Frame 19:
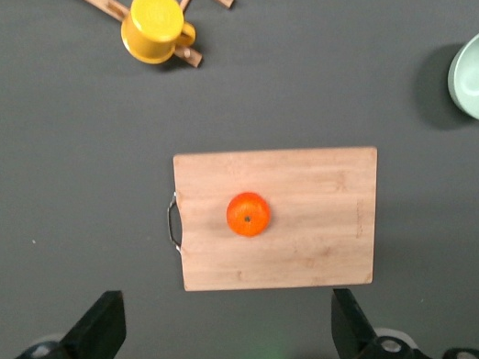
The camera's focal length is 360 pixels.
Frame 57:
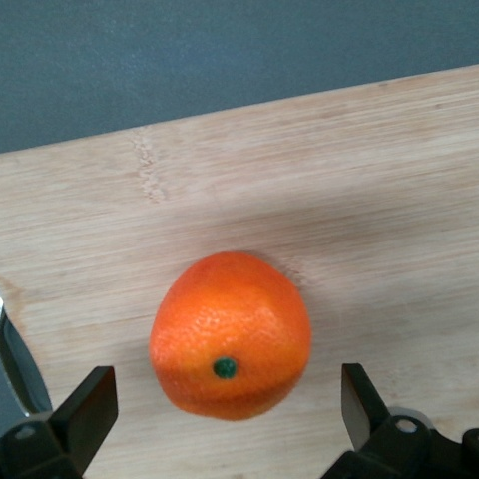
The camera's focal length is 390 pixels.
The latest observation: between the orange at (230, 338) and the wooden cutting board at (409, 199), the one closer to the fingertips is the orange.
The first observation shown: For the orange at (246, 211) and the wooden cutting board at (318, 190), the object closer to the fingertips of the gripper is the orange.
